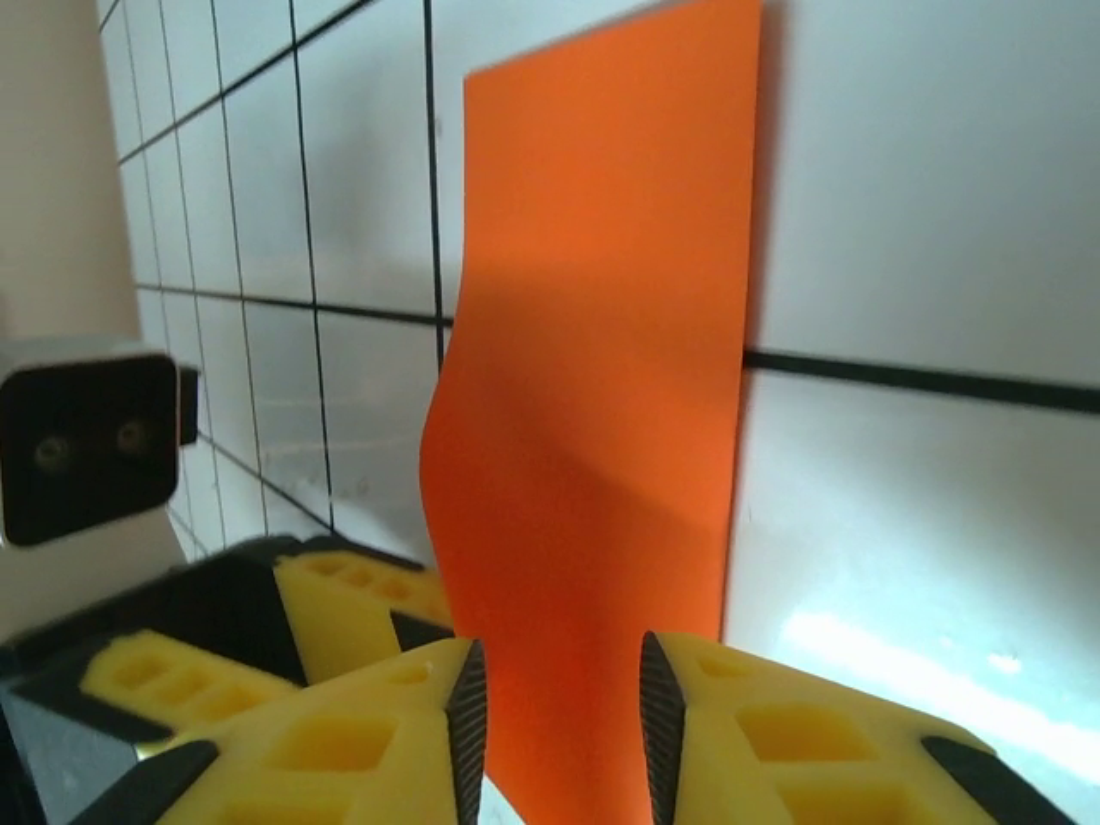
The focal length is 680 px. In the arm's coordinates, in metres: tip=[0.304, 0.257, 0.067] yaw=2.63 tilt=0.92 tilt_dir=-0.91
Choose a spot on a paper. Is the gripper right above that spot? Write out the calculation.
Paper: pixel (602, 344)
Going straight down, the gripper lands at: (789, 570)
Error right in the image ~ -0.047 m
Error up in the image ~ 0.043 m
Image right, in the arm's axes = (cos(yaw), sin(yaw)) = (cos(2.63), sin(2.63)) = (-0.872, 0.490)
Image up, in the arm's axes = (-sin(yaw), cos(yaw)) = (-0.490, -0.872)
Move = error right * image right + error up * image up = -0.047 * (-0.872, 0.490) + 0.043 * (-0.490, -0.872) = (0.020, -0.061) m
Goal = tip + move = (0.304, 0.257) + (0.020, -0.061) = (0.324, 0.196) m
Length of the move = sqrt(0.020**2 + (-0.061)**2) = 0.064 m
Lined up (within 0.02 m)? 0.064 >= 0.02, so no
